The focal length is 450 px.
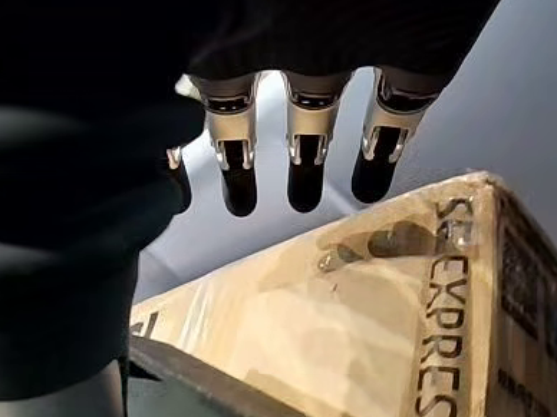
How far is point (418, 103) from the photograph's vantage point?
0.118 metres

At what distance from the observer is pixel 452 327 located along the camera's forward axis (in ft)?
0.316

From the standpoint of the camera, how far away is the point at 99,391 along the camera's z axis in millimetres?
66

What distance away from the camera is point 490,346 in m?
0.089

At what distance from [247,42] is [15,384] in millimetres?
60

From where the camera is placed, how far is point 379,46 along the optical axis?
81mm

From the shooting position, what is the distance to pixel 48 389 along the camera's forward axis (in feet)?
0.199

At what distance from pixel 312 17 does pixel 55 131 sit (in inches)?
1.64

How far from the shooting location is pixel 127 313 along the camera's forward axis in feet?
0.219

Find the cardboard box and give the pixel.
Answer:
(419,331)

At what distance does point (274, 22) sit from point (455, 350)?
72 millimetres

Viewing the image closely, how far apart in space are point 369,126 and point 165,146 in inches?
3.47

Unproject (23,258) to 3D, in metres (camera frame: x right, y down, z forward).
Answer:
(-0.029, 0.006, 0.052)

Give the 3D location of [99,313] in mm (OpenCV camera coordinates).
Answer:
(-24, 14, 61)

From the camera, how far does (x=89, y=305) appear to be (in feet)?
0.194
